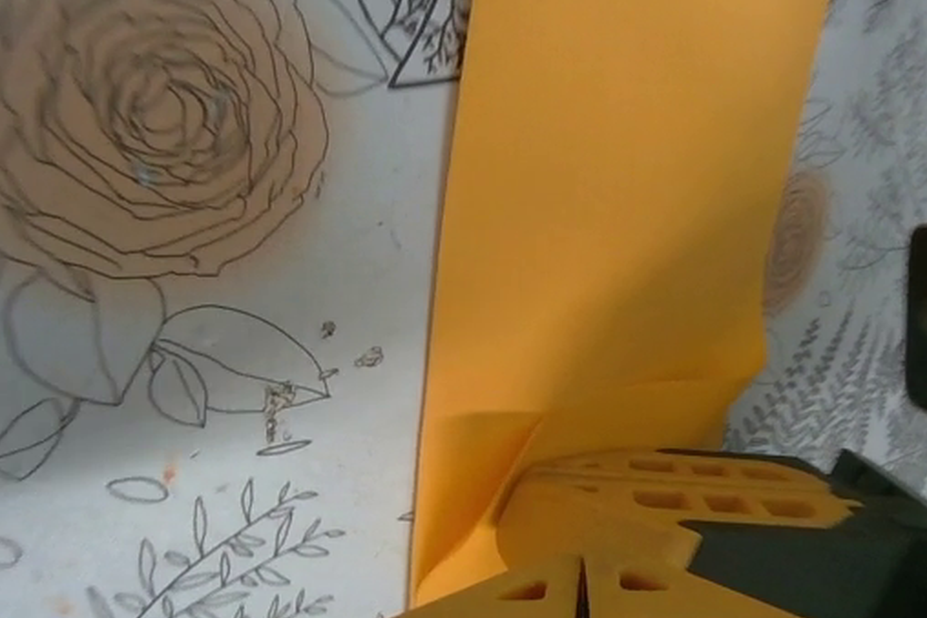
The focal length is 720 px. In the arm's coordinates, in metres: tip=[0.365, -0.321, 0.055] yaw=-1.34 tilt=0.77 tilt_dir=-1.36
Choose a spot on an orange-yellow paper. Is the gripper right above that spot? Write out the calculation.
Orange-yellow paper: at (646, 15)
Going straight down, the gripper lands at: (409, 448)
Error right in the image ≈ 0.054 m
Error up in the image ≈ 0.065 m
Image right, in the arm's axes = (cos(yaw), sin(yaw)) = (cos(-1.34), sin(-1.34)) = (0.229, -0.973)
Image up, in the arm's axes = (-sin(yaw), cos(yaw)) = (0.973, 0.229)
Move = error right * image right + error up * image up = 0.054 * (0.229, -0.973) + 0.065 * (0.973, 0.229) = (0.076, -0.038) m
Target = tip + move = (0.365, -0.321) + (0.076, -0.038) = (0.441, -0.359) m
Length of the move = sqrt(0.076^2 + (-0.038)^2) = 0.085 m
Lined up (within 0.02 m)? 0.085 >= 0.02, so no
